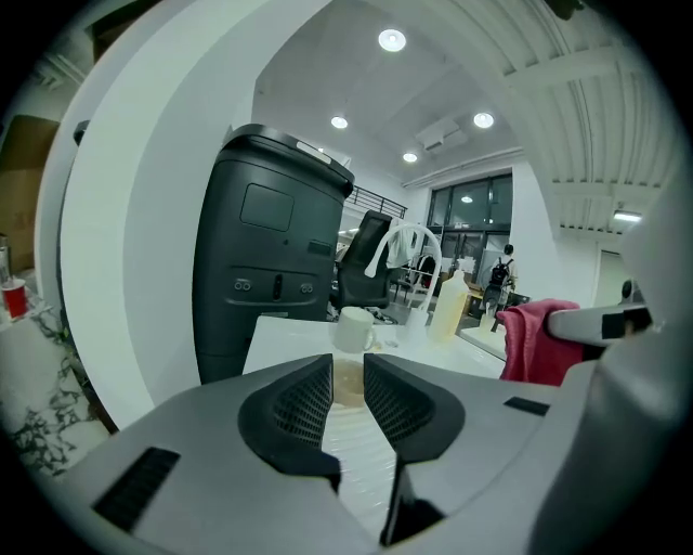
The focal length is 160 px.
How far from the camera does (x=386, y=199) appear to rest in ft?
21.702

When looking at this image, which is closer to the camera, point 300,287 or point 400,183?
point 300,287

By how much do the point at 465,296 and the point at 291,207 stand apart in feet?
2.275

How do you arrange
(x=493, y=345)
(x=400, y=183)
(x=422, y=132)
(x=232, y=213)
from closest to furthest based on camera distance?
(x=232, y=213) < (x=493, y=345) < (x=422, y=132) < (x=400, y=183)

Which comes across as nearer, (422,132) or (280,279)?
(280,279)

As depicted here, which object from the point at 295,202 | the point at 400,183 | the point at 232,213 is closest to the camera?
the point at 232,213

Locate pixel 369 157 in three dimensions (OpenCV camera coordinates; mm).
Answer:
(933, -4612, 5506)

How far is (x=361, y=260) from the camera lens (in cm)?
104.8

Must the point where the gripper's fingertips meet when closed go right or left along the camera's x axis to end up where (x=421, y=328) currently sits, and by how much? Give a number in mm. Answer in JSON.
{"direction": "right", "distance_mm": 239}

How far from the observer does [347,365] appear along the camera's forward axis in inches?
13.04

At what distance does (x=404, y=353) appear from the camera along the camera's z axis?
0.443 m

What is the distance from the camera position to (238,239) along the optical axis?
43.9cm

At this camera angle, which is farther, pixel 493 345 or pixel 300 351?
pixel 493 345

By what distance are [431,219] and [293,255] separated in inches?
305.93

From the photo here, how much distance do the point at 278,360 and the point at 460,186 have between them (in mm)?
8026

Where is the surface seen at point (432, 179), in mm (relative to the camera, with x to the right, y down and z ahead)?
(3675, -4125, 5877)

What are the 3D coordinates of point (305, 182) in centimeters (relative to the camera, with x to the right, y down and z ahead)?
(-14.1, -33.4, 52.8)

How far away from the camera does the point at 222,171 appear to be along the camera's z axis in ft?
1.251

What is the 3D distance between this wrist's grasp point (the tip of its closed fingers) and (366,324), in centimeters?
27.2

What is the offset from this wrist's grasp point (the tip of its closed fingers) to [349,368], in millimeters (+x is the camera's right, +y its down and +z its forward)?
(0, 142, 216)

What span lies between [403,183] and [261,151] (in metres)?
7.885

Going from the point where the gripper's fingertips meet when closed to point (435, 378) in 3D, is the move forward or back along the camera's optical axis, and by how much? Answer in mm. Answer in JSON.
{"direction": "back", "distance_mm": 48}

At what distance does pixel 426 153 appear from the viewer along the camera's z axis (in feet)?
16.442

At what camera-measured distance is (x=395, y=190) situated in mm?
6672

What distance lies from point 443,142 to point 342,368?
679.9cm

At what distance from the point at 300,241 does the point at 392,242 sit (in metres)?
0.613

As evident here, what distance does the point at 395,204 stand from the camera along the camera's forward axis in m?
6.866
